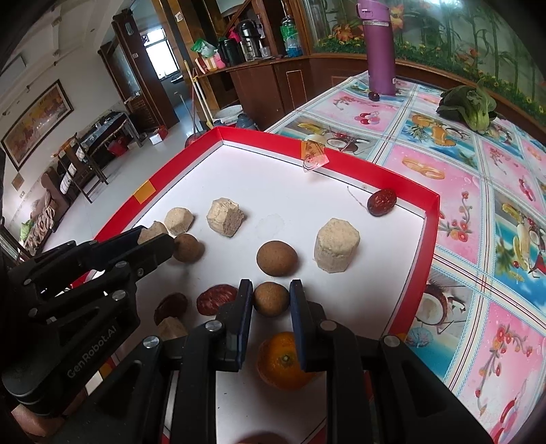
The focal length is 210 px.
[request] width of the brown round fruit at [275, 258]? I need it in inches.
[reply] 1.0 inches
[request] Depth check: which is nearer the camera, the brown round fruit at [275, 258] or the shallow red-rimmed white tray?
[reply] the brown round fruit
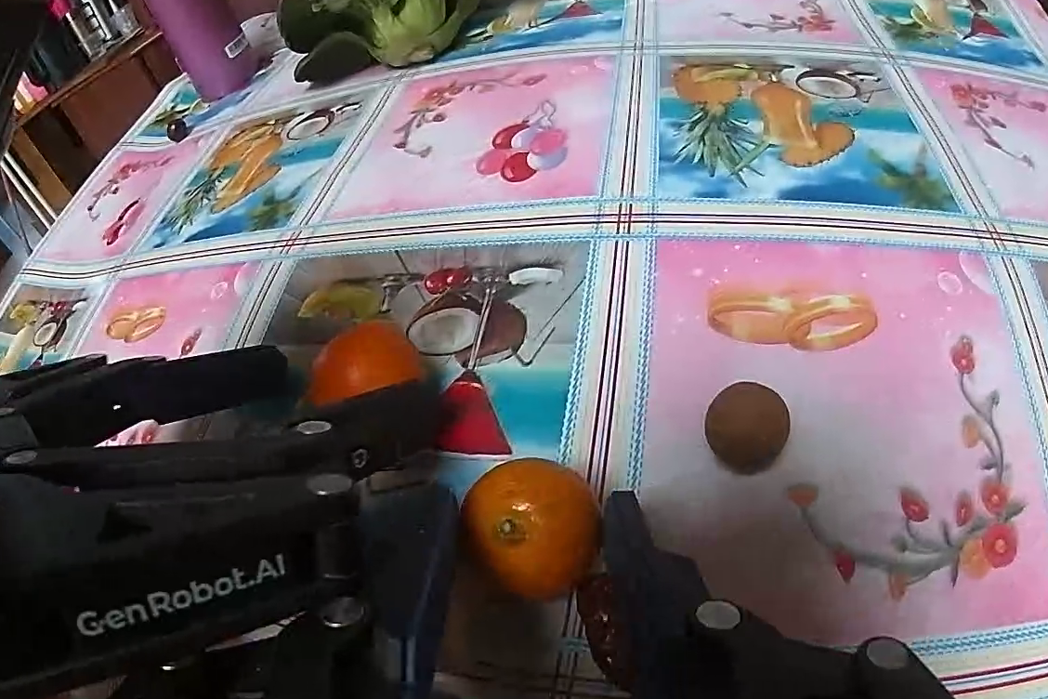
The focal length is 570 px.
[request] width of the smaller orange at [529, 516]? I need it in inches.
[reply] 1.1 inches
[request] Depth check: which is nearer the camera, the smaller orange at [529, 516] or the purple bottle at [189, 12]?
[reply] the smaller orange
